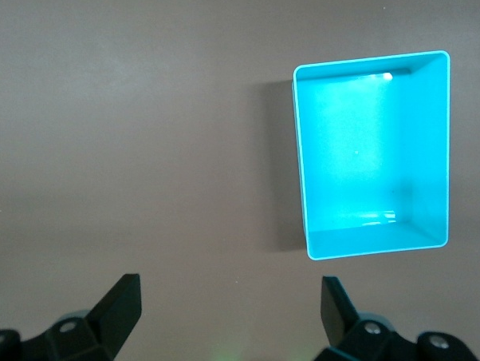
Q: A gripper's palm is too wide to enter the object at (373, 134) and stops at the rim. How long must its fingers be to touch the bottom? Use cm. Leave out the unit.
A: 10
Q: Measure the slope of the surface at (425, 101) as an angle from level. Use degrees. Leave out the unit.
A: 85
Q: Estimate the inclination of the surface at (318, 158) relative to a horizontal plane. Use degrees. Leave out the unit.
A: 1
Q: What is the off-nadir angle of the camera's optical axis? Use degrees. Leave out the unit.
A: 12
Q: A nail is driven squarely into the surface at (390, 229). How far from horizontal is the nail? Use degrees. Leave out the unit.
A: 6
